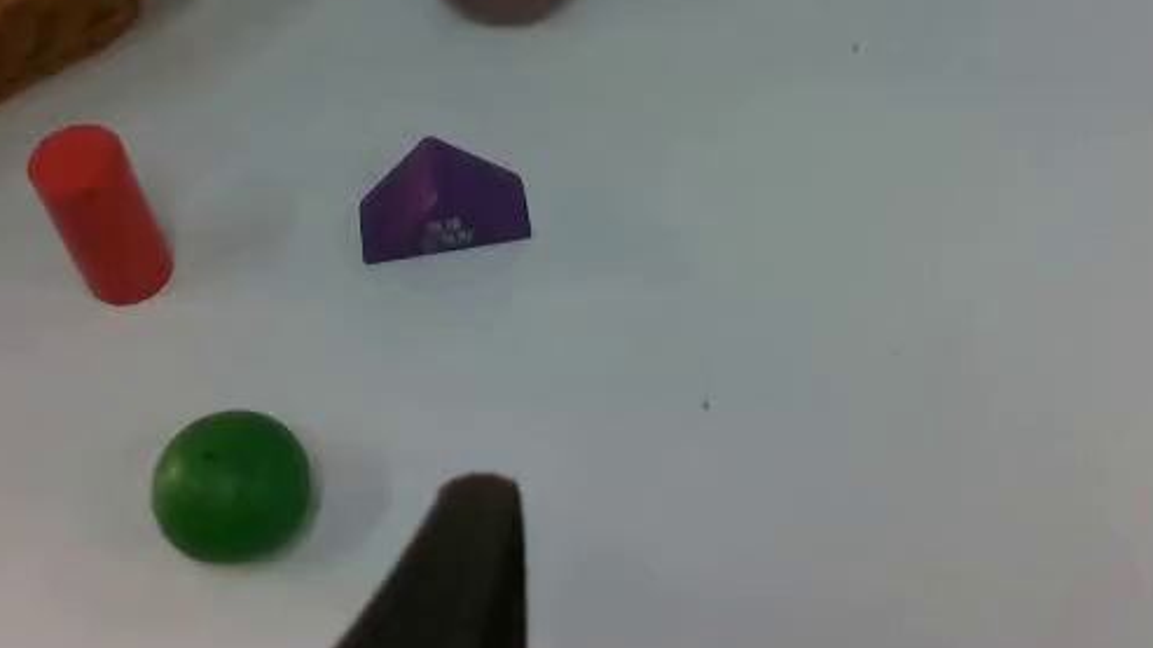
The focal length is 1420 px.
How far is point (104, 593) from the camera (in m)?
0.416
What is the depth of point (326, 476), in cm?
43.6
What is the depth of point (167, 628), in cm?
40.8
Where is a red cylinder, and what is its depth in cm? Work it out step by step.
Position in the image: (80, 171)
Edge pixels: (61, 235), (140, 195)
Apparent span = sqrt((140 - 61)**2 + (235 - 195)**2) = 89 px
Actual span ~ 2.7 cm
Depth = focal length * actual span / apparent span = 1420 * 2.7 / 89 = 43.1 cm
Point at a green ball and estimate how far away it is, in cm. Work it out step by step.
Position in the image: (230, 490)
Edge pixels: (153, 487), (312, 487)
Apparent span = 312 - 153 = 159 px
Actual span ~ 4.4 cm
Depth = focal length * actual span / apparent span = 1420 * 4.4 / 159 = 39.3 cm
